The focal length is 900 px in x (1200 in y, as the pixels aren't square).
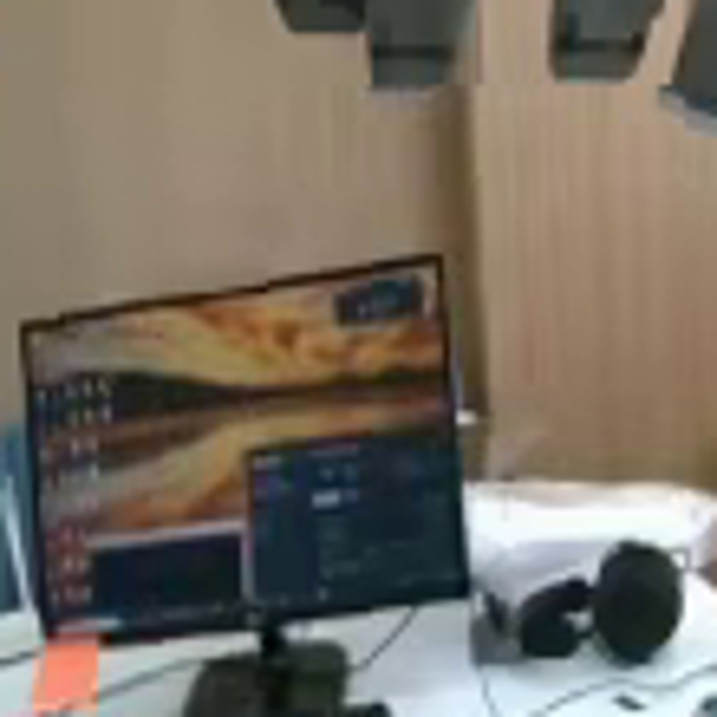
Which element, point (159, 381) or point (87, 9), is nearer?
point (159, 381)

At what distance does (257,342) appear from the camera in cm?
109.3

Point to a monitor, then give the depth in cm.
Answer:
[244,453], 109.1 cm

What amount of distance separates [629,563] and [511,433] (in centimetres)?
140.5

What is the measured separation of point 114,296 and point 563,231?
131.8 centimetres

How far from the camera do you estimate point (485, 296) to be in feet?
8.337

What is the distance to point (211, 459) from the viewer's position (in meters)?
1.093

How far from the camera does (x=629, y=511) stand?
1.185 meters

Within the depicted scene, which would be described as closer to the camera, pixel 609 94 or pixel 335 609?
pixel 335 609

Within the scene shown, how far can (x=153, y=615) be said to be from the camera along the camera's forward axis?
1.093 metres

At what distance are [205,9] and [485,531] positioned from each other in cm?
185.9

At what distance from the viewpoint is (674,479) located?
102.78 inches

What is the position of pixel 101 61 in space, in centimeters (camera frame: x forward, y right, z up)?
(261.0, -74.1, 64.3)

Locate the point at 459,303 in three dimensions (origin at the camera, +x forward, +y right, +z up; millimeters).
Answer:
(2758, 312, 127)

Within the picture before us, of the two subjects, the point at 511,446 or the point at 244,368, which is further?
the point at 511,446

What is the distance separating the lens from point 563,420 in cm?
257.8

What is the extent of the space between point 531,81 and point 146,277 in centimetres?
118.9

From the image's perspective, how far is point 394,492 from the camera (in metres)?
1.076
